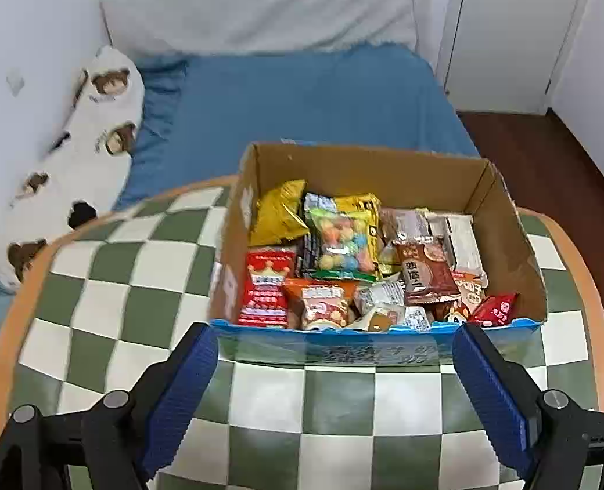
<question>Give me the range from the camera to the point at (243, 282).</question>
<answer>16.2in.</answer>
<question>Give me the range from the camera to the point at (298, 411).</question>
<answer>13.6in.</answer>
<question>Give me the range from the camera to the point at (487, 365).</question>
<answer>3.3in.</answer>
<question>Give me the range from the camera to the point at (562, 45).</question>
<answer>55.8in.</answer>
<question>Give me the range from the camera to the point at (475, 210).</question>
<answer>17.9in.</answer>
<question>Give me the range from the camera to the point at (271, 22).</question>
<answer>55.2in.</answer>
